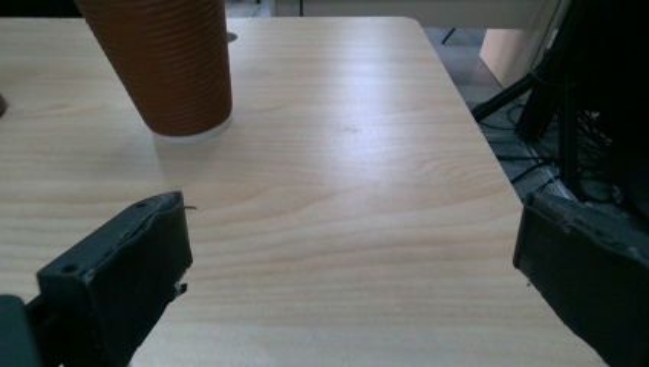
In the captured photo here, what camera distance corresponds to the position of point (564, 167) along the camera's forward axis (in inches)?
42.54

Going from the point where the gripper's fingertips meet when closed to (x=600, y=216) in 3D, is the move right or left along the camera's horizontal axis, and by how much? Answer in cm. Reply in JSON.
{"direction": "right", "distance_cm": 5.3}

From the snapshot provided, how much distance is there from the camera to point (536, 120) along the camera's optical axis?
4.131 feet

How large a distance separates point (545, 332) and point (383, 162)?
122 millimetres

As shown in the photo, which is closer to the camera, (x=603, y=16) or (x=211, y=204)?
(x=211, y=204)

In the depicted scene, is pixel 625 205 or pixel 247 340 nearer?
pixel 247 340

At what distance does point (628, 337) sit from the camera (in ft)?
0.200

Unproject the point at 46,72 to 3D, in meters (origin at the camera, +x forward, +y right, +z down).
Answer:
(0.327, -0.274, -0.111)

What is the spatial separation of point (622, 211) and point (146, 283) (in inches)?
53.22

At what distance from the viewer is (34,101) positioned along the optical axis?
0.283m

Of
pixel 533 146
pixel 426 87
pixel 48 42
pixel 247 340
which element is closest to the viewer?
pixel 247 340

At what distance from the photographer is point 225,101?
0.775ft

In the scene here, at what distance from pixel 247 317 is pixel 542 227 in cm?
11.4

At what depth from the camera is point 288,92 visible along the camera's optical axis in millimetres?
289

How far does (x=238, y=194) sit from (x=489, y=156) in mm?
163

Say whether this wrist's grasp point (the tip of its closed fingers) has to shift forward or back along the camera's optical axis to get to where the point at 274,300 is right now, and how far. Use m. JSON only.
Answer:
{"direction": "forward", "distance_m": 0.033}

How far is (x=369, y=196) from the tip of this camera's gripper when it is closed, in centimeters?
8.2

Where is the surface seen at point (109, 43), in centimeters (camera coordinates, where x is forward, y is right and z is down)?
(18.3, -11.8, -7.8)

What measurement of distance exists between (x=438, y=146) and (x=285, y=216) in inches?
4.66

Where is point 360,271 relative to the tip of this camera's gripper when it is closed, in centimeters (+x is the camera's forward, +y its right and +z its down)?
(4.4, 0.9, 3.3)

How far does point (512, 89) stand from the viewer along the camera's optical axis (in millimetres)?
1250

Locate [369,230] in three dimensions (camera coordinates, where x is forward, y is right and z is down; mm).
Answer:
(174, 24, 24)

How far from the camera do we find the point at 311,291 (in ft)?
0.488

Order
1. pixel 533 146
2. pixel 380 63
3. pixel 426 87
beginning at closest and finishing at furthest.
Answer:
1. pixel 426 87
2. pixel 380 63
3. pixel 533 146

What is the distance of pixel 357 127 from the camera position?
247 mm

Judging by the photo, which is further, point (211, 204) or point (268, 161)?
point (268, 161)

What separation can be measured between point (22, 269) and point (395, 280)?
0.177m
